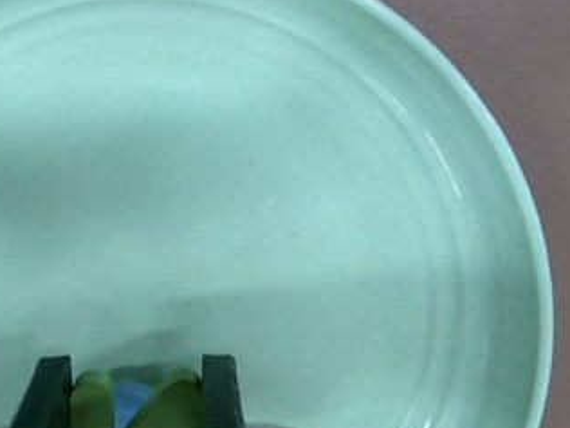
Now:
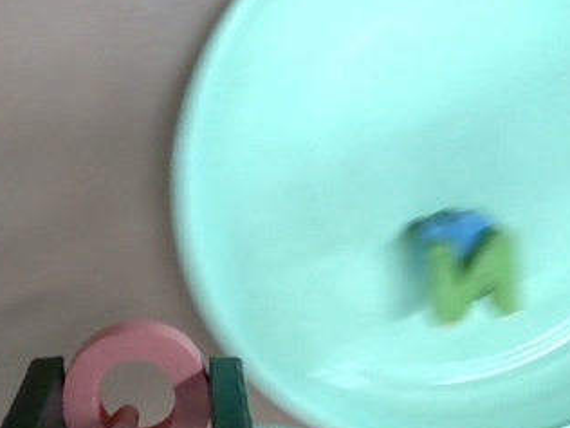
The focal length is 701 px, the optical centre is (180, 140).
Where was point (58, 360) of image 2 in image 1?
on the gripper
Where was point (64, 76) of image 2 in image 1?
out of view
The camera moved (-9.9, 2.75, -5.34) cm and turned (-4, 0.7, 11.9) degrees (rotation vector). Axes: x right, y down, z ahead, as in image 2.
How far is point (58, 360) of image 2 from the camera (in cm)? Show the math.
Match in image 1: it moves with the camera, so can't triangulate
Depth by eye ≈ 15.5 cm
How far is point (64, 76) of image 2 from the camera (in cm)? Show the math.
Match in image 1: out of view, so can't triangulate
Depth by eye ≈ 23.4 cm
